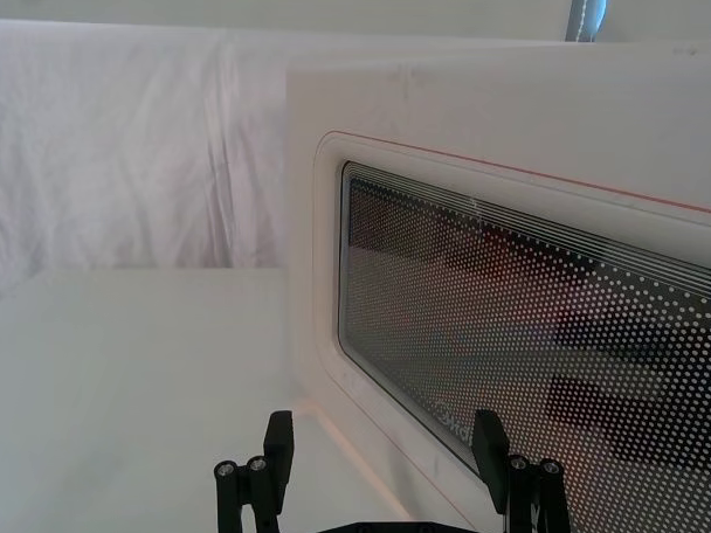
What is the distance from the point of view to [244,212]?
0.674m

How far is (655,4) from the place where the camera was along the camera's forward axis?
0.860 metres

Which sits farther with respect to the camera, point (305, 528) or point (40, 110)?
point (40, 110)

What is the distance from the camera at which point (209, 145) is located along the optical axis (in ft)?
2.094

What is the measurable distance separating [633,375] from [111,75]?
0.666 m

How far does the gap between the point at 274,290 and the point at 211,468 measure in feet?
0.917

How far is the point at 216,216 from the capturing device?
672 mm

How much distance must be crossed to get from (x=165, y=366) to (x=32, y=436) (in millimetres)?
111

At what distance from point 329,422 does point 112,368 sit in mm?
212

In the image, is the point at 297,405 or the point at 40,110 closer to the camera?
the point at 297,405

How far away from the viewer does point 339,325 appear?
312 millimetres

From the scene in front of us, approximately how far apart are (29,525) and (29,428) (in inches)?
3.73

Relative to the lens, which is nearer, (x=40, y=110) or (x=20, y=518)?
(x=20, y=518)

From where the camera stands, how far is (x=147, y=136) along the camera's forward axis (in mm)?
626

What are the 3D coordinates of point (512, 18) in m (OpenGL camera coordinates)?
(0.290, 0.459, -0.848)

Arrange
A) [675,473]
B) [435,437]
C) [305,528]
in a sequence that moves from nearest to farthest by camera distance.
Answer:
[675,473], [435,437], [305,528]

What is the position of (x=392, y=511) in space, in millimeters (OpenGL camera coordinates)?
(23, -152, -285)

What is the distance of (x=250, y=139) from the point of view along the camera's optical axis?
0.640 m

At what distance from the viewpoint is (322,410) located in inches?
14.00

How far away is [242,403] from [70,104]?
1.597 ft

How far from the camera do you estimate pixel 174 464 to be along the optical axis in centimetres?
31.7

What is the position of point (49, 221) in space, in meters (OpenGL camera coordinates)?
(-0.435, 0.064, -0.654)

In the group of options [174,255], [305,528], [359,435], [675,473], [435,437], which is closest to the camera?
[675,473]
